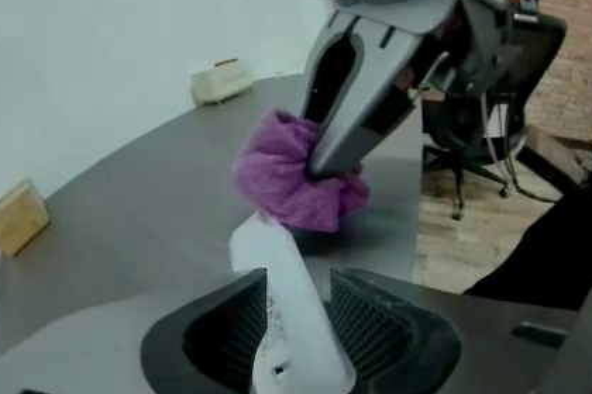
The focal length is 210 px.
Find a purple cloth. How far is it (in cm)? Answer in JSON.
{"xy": [268, 172], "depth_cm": 12.9}
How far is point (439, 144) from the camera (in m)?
0.908
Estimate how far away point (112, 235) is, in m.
0.213
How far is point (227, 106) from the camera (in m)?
0.650
